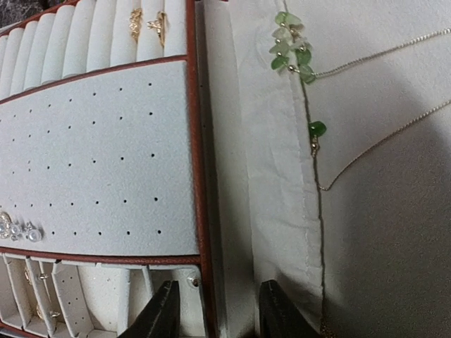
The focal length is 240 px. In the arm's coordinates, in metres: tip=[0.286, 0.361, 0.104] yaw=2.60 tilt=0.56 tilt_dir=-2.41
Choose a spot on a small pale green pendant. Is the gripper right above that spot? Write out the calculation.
Small pale green pendant: pixel (317, 128)
Spot straight below the gripper: (217, 287)
Gap right in the image ≈ 0.033 m
Gap up in the image ≈ 0.065 m
Image right, in the arm's axes = (cos(yaw), sin(yaw)) = (cos(2.60), sin(2.60)) = (-0.857, 0.516)
Image up, in the arm's axes = (-sin(yaw), cos(yaw)) = (-0.516, -0.857)
Move = gap right × image right + gap up × image up = 0.033 × (-0.857, 0.516) + 0.065 × (-0.516, -0.857) = (-0.062, -0.039) m
Target = tip + move = (0.286, 0.361) + (-0.062, -0.039) = (0.224, 0.322) m
Length of the move = √((-0.062)² + (-0.039)²) = 0.073 m
Lined up (within 0.02 m)? 0.073 ≥ 0.02, so no
